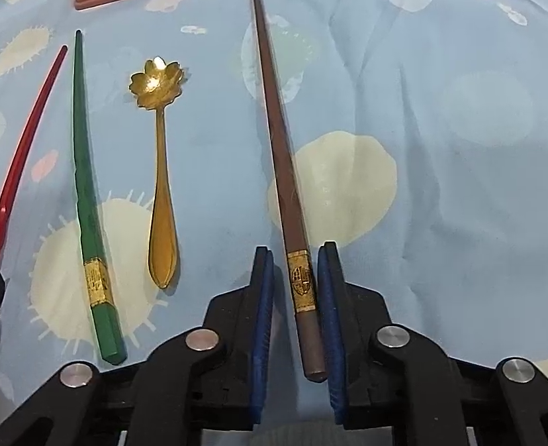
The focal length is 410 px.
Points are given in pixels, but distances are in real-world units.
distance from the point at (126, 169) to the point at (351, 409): 0.139 m
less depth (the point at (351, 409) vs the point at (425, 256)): The point at (351, 409)
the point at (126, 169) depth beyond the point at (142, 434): 0.112 m
